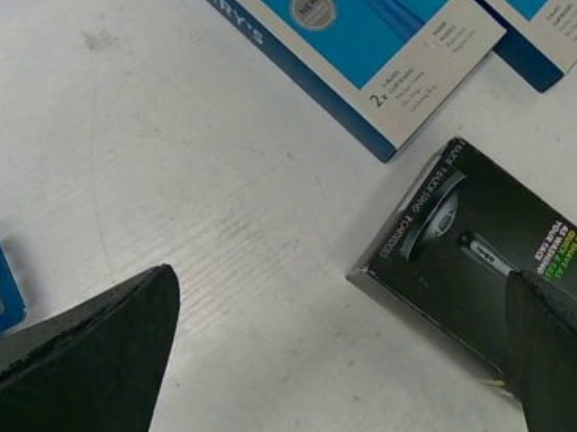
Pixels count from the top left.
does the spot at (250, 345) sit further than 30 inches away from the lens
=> no
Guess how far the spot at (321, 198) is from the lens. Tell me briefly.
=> Somewhere near 15.1 inches.
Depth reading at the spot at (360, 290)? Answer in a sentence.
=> The camera is 14.7 inches from the spot at (360, 290).
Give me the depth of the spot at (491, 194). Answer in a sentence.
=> The depth is 13.2 inches.
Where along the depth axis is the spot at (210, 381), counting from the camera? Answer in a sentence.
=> The camera is 14.1 inches from the spot at (210, 381).
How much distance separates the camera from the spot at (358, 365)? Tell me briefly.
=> Depth: 14.4 inches.
